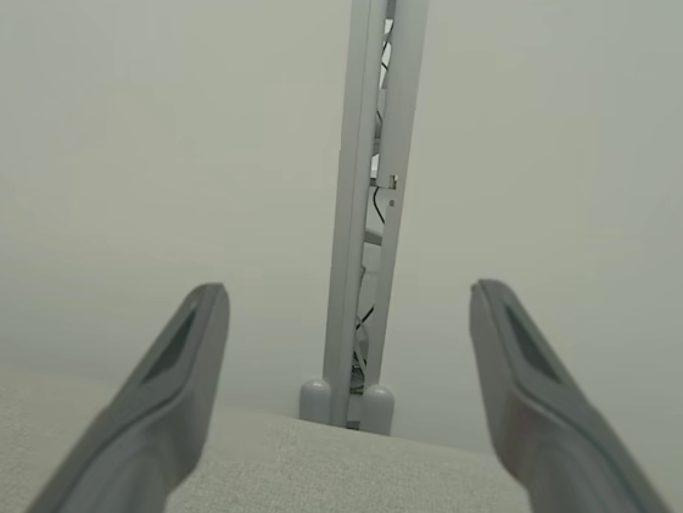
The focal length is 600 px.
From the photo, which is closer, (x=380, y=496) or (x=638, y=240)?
(x=380, y=496)

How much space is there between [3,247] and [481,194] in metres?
0.555

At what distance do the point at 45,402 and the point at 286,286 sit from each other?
0.999 feet

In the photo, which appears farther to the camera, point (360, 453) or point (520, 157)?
point (520, 157)

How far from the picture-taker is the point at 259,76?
61.6cm

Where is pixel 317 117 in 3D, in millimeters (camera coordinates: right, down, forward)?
(-26, -144, 620)

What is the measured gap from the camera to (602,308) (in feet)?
2.074

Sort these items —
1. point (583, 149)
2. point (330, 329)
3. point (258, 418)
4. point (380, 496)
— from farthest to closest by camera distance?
1. point (330, 329)
2. point (583, 149)
3. point (258, 418)
4. point (380, 496)

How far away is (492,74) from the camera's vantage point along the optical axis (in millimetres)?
586

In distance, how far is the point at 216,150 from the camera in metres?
0.643

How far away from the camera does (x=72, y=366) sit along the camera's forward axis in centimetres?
73.6

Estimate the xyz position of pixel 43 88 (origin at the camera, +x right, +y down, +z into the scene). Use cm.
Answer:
(-32.6, -18.4, 64.8)

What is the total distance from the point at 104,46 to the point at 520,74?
430mm

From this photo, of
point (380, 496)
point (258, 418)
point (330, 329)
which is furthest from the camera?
point (330, 329)

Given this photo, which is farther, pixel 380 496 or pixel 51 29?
pixel 51 29

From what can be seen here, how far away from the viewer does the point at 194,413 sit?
0.086m

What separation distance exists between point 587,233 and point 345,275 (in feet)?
0.843

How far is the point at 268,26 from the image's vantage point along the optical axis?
23.68 inches

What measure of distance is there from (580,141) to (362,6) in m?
0.253

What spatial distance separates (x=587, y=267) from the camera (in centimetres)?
62.3

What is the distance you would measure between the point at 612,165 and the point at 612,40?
11.8 cm

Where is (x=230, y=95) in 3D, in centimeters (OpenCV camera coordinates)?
(-11.7, -16.9, 62.5)

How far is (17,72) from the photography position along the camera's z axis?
2.122 feet
